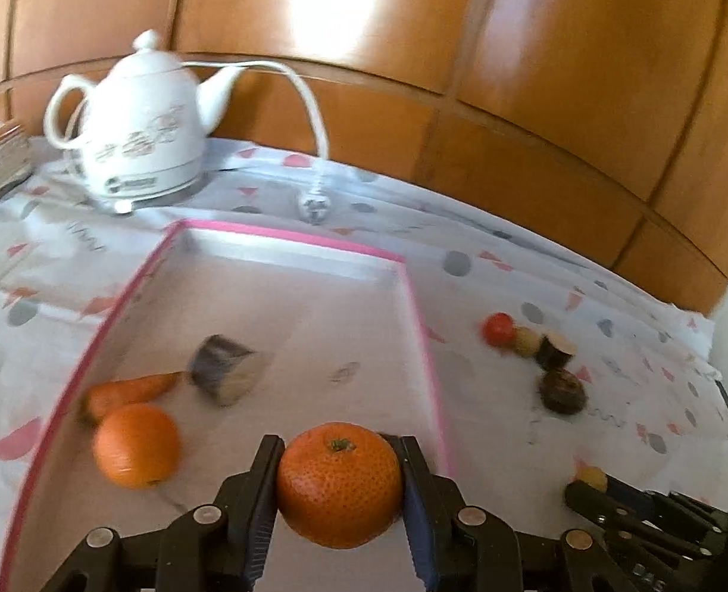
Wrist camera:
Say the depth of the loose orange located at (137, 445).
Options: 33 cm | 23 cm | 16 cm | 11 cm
11 cm
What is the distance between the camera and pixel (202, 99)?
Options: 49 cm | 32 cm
32 cm
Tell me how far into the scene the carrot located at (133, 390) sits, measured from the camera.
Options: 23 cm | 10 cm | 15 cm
15 cm
